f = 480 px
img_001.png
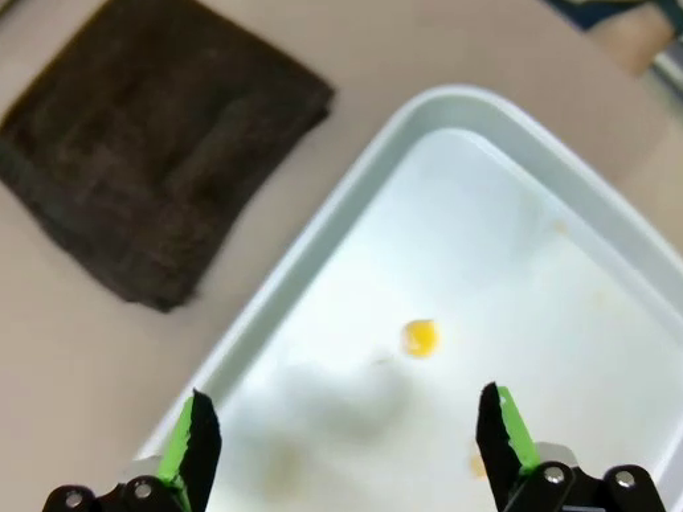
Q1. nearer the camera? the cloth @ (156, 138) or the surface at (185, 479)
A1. The surface at (185, 479).

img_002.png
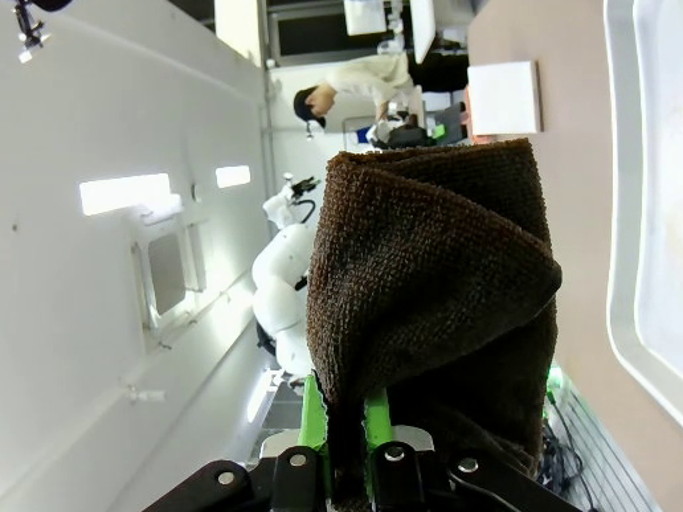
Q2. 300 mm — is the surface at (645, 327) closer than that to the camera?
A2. Nope.

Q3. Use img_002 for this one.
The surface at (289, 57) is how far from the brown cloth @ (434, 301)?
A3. 6336 mm.

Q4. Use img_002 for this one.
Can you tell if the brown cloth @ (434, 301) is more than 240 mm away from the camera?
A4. Nope.

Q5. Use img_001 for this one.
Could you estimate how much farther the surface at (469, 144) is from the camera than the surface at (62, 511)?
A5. 191 mm.

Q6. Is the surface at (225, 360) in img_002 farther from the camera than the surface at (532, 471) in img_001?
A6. Yep.

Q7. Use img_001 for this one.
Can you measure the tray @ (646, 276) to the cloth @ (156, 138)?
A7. 314 mm.

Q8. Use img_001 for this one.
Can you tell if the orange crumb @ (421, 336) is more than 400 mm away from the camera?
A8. Nope.

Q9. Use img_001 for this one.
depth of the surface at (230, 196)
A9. 249 mm.

